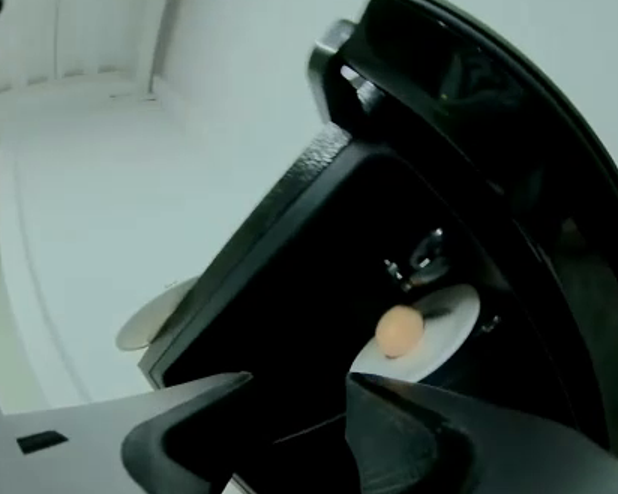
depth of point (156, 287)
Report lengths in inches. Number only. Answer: 24.6
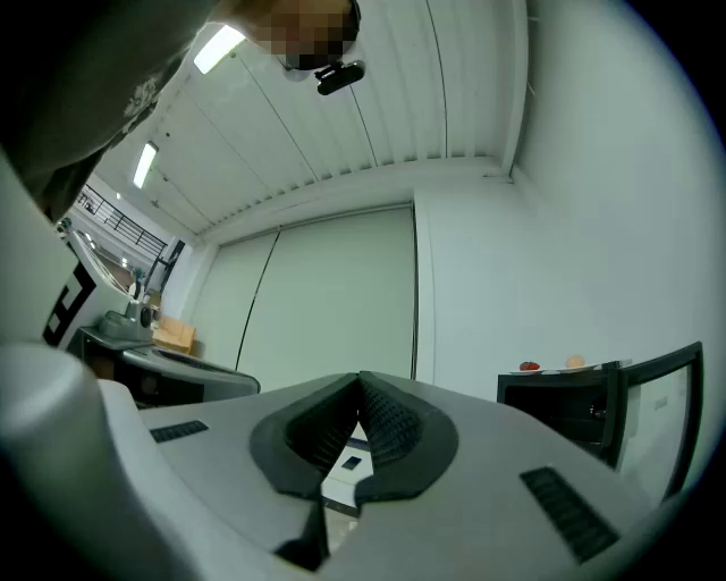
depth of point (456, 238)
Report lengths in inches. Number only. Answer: 42.7
